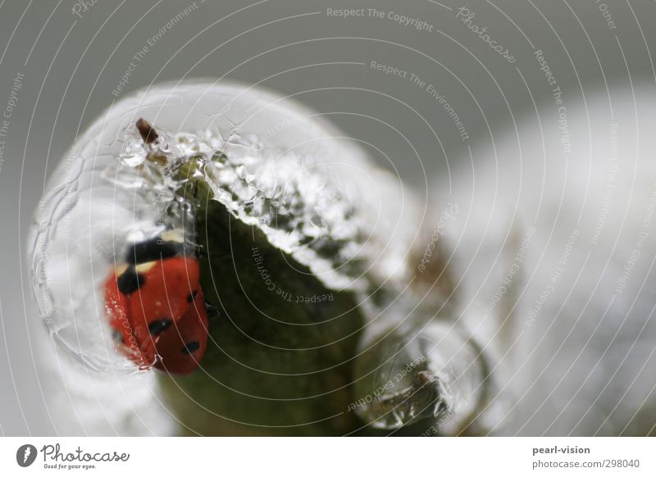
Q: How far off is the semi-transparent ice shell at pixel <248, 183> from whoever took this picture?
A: ~4.1cm.
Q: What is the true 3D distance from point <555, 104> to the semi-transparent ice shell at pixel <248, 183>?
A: ~2.1cm.
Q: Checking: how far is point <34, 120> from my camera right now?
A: ~4.9cm.
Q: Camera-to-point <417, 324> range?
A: ~4.6cm.
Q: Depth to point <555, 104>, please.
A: ~5.1cm.
